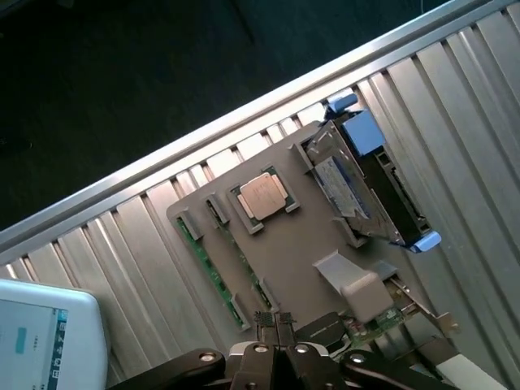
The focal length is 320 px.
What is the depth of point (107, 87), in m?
1.25
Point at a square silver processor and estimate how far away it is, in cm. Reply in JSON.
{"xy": [262, 197], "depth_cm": 35.3}
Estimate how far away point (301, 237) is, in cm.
36.6
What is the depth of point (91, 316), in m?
0.33
